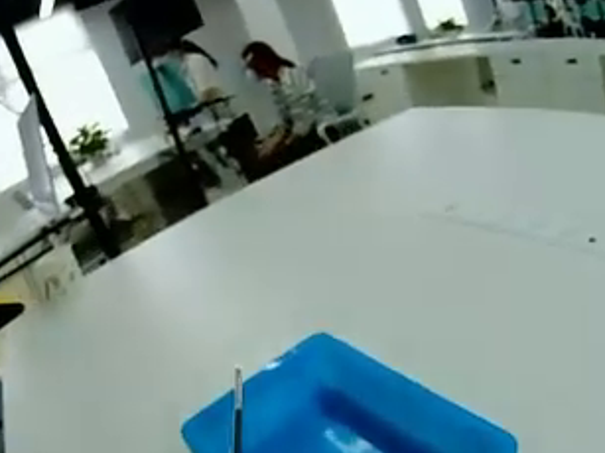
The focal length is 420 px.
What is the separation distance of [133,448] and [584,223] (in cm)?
52.3

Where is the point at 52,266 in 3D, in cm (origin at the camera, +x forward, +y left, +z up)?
(59.2, 40.8, -5.9)

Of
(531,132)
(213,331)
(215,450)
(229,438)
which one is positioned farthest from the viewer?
(531,132)

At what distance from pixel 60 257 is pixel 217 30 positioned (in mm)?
4518

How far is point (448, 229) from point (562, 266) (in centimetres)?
15.6

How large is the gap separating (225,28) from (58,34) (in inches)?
75.05

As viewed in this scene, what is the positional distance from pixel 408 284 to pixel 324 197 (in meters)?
0.31

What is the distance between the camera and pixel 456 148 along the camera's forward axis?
745mm

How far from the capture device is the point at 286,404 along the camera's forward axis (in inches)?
10.91

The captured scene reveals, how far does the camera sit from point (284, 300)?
17.43 inches

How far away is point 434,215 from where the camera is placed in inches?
20.67

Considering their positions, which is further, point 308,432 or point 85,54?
point 85,54

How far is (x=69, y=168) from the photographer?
2.721 ft

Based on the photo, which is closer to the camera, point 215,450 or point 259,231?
point 215,450

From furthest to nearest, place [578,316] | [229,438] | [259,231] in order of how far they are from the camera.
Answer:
[259,231], [578,316], [229,438]

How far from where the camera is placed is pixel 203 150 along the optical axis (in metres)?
2.34

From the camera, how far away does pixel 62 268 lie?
0.60 meters

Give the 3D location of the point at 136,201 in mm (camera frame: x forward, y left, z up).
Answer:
(2845, 1188, 196)

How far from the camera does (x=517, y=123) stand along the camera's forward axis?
80.9 centimetres

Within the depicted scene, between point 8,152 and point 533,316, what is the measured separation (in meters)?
4.52

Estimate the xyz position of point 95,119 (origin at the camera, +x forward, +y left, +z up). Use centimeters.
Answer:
(396.3, 215.4, 121.3)

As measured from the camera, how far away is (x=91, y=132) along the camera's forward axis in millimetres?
2888

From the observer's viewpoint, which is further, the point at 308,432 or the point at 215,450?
the point at 308,432
